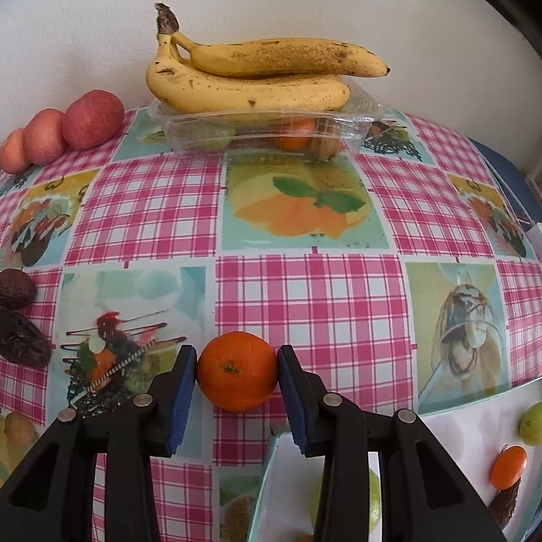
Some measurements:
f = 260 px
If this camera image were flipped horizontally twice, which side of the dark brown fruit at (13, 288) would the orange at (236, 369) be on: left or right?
right
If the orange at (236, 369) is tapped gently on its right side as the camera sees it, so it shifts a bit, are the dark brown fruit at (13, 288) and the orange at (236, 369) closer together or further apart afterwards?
closer together
